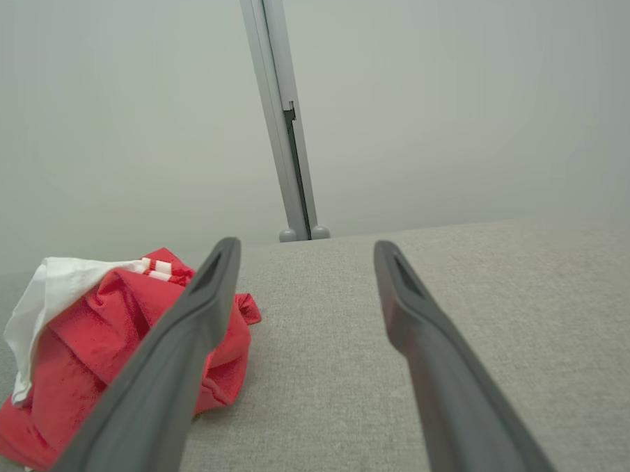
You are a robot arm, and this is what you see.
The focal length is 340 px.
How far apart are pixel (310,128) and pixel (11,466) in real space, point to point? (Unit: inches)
22.6
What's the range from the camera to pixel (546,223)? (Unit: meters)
0.384
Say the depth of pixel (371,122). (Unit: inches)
23.9
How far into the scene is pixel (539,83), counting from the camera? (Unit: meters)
0.550
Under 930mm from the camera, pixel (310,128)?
yes
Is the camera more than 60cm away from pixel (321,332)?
no
